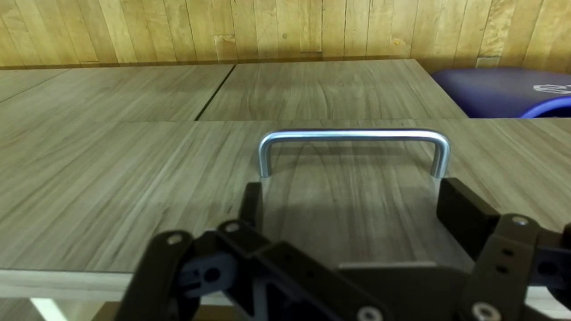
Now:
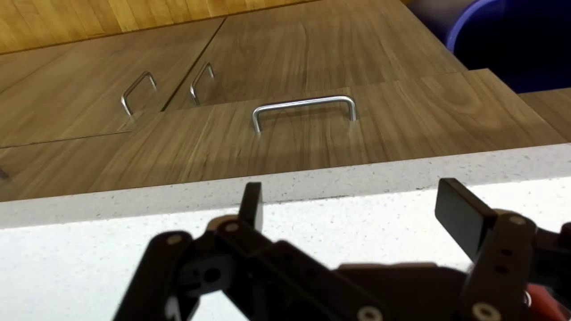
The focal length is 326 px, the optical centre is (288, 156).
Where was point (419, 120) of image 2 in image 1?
hidden
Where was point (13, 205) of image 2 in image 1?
out of view
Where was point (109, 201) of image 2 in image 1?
out of view
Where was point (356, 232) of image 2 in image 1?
out of view
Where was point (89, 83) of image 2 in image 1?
[64, 128]
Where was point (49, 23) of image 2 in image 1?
[38, 43]
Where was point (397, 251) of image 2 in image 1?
out of view
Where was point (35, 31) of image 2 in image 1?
[21, 49]
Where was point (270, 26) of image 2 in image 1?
[285, 84]
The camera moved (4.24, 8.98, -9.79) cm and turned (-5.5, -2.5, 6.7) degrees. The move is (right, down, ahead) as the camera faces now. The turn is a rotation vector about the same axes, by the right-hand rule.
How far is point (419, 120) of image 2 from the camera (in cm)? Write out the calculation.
Same point in image 1: hidden, so can't triangulate
Depth by eye ≈ 31.7 cm
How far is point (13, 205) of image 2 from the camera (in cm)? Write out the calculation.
Same point in image 1: out of view, so can't triangulate
Depth by eye ≈ 30.4 cm
